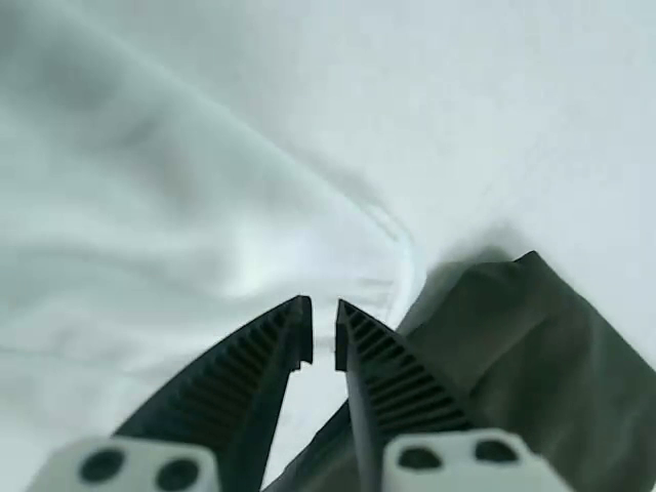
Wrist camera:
Q1. Point column 150, row 296: less than 9 cm from camera? Return JSON.
A1. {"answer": false}

Q2. Point column 249, row 292: less than 7 cm from camera? Return JSON.
A2. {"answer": false}

Q3. Point column 535, row 40: less than 30 cm from camera? Return JSON.
A3. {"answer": true}

Q4. Point column 253, row 195: less than 7.4 cm from camera? Return JSON.
A4. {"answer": false}

Q5. Point column 188, row 160: less than 30 cm from camera? Return JSON.
A5. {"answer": true}

Q6. Point column 463, row 89: less than 25 cm from camera? Return JSON.
A6. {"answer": true}

Q7. How far is point column 535, row 40 away from point column 253, row 195 in cm? Return JSON.
A7. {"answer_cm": 12.6}

